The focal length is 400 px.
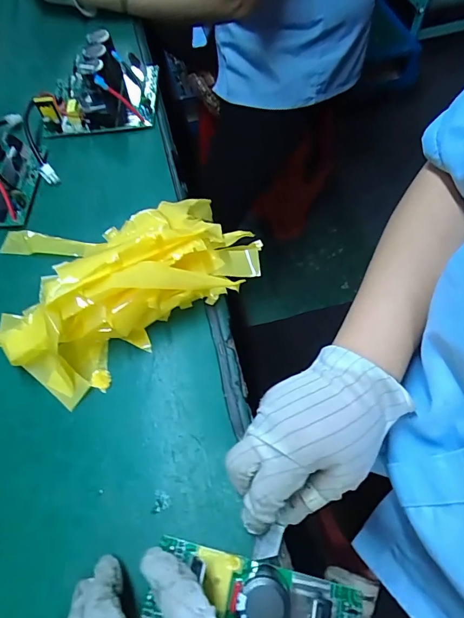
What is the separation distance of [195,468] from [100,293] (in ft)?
0.504

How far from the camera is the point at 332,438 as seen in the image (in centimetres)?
25.0

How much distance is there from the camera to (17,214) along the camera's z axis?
427 mm

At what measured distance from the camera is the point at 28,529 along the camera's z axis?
11.56 inches

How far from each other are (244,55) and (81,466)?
2.556 ft

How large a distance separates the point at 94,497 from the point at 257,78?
77.0 centimetres

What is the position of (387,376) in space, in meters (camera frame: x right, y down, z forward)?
(0.105, 0.045, 0.269)

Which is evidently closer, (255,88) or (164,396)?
(164,396)

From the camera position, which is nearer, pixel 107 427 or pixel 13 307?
pixel 107 427

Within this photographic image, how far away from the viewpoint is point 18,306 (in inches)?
14.92

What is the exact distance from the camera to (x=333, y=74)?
30.45 inches

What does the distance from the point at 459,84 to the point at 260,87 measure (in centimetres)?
139.4

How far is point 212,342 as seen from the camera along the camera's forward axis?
35.4cm

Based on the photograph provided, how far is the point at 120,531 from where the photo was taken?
0.948ft

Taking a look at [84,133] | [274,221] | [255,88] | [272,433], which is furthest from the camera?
[274,221]

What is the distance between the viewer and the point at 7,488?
1.005 feet

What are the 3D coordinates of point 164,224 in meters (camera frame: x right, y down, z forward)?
(-0.058, -0.072, 0.343)

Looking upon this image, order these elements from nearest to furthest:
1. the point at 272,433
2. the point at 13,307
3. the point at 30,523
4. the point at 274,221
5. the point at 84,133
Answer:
the point at 272,433, the point at 30,523, the point at 13,307, the point at 84,133, the point at 274,221

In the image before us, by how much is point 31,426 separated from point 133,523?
116 mm

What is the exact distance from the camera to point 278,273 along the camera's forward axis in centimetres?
125.5

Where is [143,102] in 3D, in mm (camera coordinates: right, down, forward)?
(-108, -252, 486)

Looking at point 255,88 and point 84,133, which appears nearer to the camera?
point 84,133

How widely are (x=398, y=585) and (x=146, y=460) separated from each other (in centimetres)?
27.5
